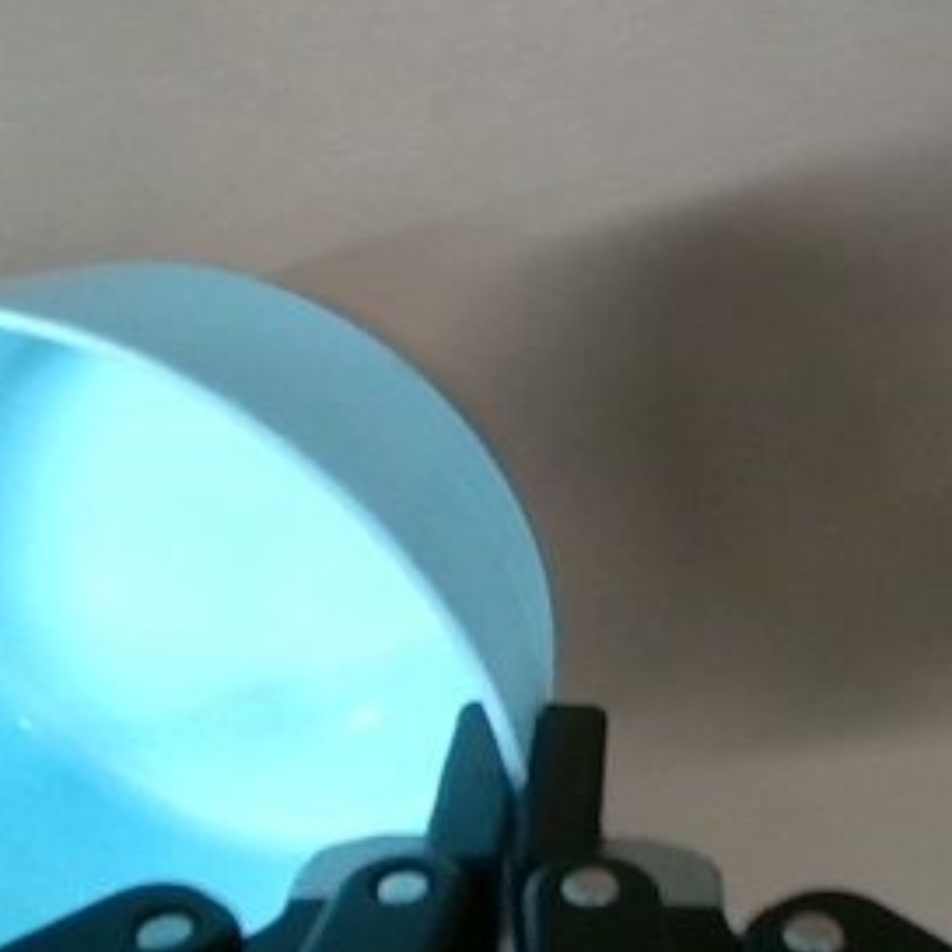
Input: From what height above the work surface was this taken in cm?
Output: 26.6 cm
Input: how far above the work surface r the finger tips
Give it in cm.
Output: 13.4 cm
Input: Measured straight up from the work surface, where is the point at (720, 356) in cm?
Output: 0.0 cm
